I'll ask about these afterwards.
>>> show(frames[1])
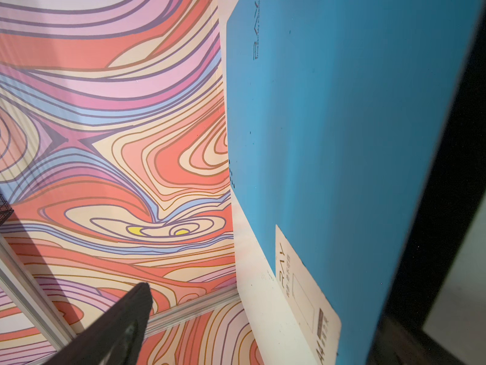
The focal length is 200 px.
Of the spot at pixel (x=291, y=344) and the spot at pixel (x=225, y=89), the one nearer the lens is the spot at pixel (x=291, y=344).
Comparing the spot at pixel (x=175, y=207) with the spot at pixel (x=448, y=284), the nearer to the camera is the spot at pixel (x=448, y=284).
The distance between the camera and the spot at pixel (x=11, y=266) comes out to 40.9 cm.
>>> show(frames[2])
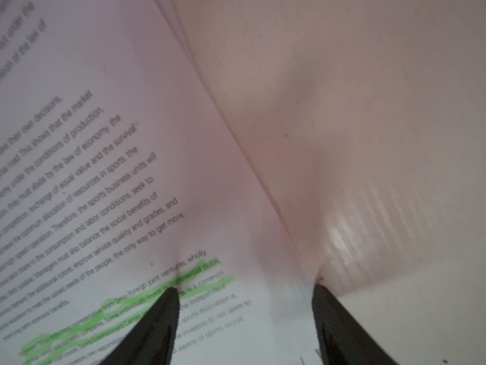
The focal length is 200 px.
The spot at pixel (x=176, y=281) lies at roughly 10.0 cm from the camera.
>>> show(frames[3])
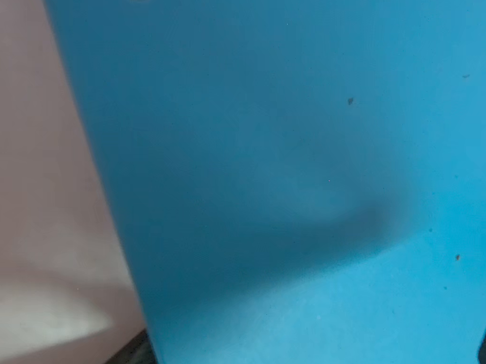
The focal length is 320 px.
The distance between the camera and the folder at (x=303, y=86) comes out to 9.1 cm.
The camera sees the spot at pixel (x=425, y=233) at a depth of 11.7 cm.
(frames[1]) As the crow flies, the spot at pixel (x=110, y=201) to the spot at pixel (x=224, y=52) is 36.6 cm.
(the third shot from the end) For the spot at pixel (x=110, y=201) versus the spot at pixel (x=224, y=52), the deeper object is the spot at pixel (x=110, y=201).
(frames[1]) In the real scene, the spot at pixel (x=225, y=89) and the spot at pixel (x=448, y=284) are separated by 37.0 cm, point to point.
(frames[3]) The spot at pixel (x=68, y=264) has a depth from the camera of 9.6 cm.
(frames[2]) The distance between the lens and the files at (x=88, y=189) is 9.1 cm.
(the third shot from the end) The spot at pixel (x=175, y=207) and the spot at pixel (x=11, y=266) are 31.3 cm apart.
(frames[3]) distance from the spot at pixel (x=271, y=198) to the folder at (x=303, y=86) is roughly 3.3 cm
